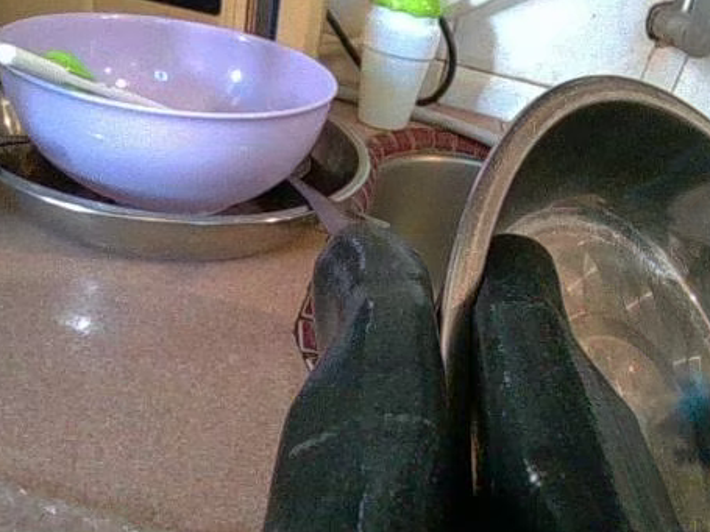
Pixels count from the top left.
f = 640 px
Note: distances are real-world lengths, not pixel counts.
Estimate the distance that separates pixel (130, 518) and pixel (142, 5).
29.6 cm
Pixel (518, 375) to pixel (111, 41), how far?
30.8 cm
How far does pixel (142, 5) lie from the point of view of this shot?
35.8 cm
So which is further, pixel (111, 41) or pixel (322, 10)?
Pixel (322, 10)
distance camera pixel (130, 518)
15.8 cm
Which lies at the greater depth: pixel (153, 19) or pixel (518, 375)?
Pixel (153, 19)
What's the camera's distance to pixel (378, 144)?
42.3 cm
